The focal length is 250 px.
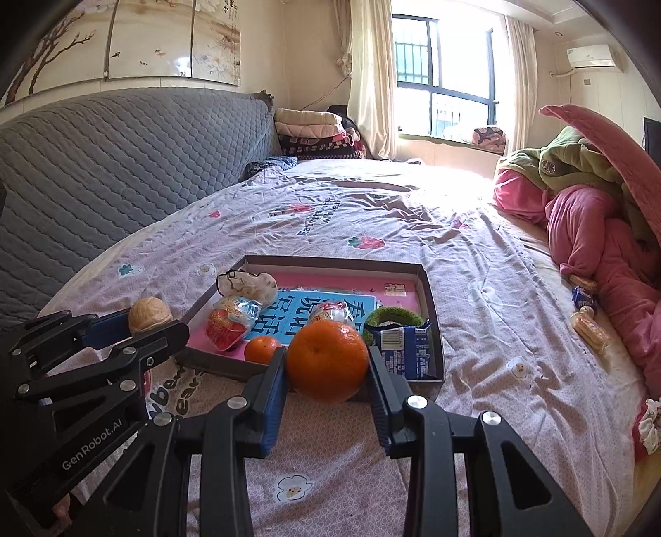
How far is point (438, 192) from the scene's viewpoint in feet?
2.642

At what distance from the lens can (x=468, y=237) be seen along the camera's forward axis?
1.710 ft

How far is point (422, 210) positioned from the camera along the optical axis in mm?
656

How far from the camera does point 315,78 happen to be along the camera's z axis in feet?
6.698

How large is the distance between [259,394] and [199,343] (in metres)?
0.251

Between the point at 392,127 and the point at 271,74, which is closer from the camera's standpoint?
the point at 271,74

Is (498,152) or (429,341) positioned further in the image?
(498,152)

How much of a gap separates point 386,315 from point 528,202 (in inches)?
30.93

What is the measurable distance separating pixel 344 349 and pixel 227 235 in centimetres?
53.6

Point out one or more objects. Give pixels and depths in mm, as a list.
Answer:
- orange [326,362]: 98 mm

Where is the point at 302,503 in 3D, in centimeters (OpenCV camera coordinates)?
(-1.9, 16.3, 14.1)

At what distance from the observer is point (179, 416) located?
208mm

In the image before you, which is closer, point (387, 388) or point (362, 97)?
point (387, 388)

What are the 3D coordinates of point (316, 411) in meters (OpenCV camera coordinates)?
(-0.010, 0.113, 0.215)

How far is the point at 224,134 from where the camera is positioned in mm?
1078

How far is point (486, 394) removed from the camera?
0.214 metres

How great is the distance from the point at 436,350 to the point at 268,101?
2.032 metres

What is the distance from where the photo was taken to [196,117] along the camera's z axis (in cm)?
86.0
